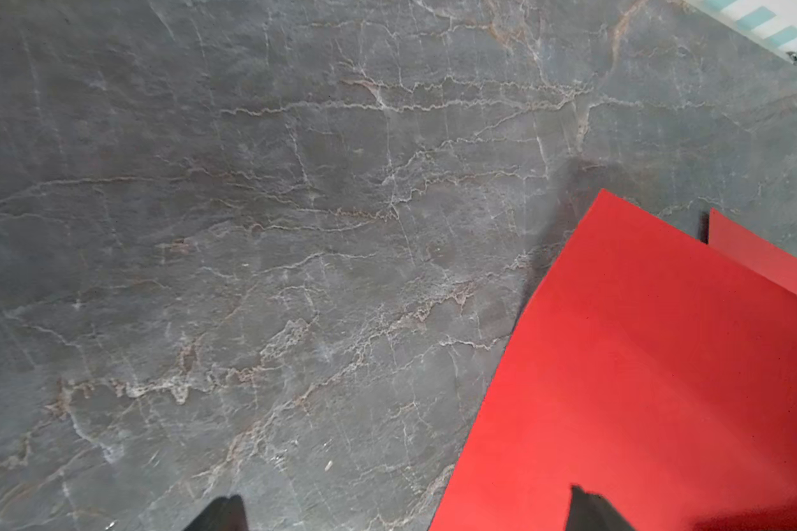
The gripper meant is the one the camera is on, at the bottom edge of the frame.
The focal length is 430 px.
<question>Should the end effector go left or right so it's aligned with the red sheet located at column 685, row 392?
A) left
B) right</question>
<answer>B)</answer>
<question>If the end effector travels 0.2m straight along where it's pointed, does it stop short of the red sheet located at column 685, row 392?
A) Yes
B) No</question>
<answer>B)</answer>
